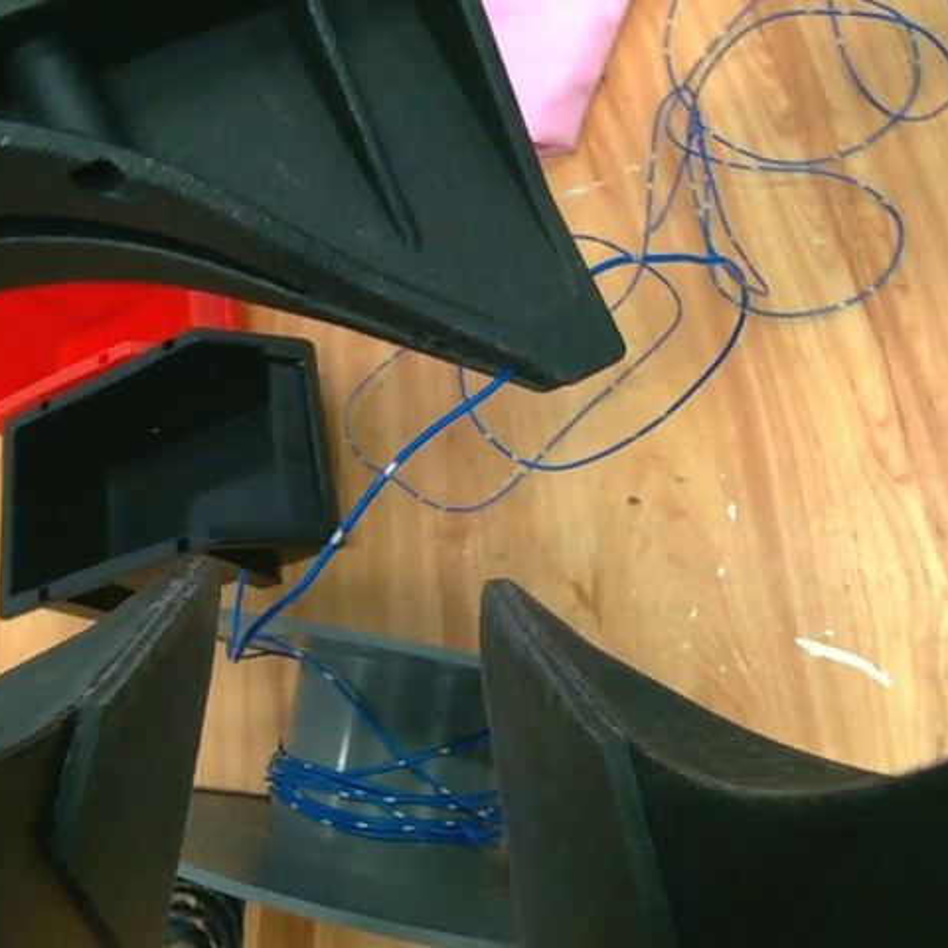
Query: Forward gap along the approach axis between gripper tips and the black open box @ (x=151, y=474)? In mm, please.
Result: 258
Query: Where does the black open box sit, left or right, with respect to the gripper?
Result: left
